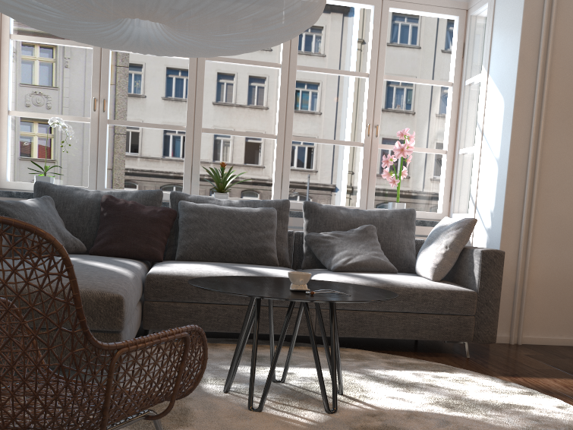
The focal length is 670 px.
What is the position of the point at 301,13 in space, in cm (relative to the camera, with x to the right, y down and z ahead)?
(6, -77, 270)

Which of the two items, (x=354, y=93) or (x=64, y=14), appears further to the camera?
(x=354, y=93)

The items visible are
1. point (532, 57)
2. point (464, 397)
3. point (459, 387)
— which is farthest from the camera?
point (532, 57)

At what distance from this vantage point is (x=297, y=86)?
58.9m

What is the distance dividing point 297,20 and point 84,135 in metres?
60.2

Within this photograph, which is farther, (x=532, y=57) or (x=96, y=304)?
(x=532, y=57)

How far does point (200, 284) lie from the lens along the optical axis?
257 centimetres

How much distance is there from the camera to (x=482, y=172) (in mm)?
4914

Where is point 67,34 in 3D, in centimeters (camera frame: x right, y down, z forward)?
(-92, -75, 295)

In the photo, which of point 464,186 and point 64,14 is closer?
point 64,14

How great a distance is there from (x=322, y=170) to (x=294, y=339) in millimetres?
55671

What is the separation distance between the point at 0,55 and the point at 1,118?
0.43m

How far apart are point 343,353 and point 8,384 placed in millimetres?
2160

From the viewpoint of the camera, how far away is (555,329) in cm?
457

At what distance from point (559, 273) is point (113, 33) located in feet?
10.8

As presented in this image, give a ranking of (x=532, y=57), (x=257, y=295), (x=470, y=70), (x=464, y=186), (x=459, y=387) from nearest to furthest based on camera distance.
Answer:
1. (x=257, y=295)
2. (x=459, y=387)
3. (x=532, y=57)
4. (x=470, y=70)
5. (x=464, y=186)

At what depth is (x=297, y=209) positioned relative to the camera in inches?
208

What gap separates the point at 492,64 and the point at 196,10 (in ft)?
9.96

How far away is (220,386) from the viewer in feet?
9.26

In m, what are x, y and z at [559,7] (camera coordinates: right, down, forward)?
(1.80, -1.36, 4.56)

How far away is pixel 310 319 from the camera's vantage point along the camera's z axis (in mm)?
2543

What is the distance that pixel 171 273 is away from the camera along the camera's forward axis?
367 cm

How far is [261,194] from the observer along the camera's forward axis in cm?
5925
